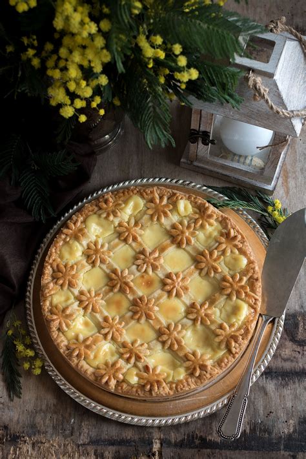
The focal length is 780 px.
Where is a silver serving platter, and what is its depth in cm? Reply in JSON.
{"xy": [95, 405], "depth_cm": 95.2}
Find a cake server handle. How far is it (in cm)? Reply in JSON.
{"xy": [241, 392], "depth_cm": 94.0}
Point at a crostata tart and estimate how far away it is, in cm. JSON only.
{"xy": [149, 291], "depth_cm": 96.8}
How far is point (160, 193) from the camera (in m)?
1.008
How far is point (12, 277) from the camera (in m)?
1.008
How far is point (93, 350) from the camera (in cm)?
93.9
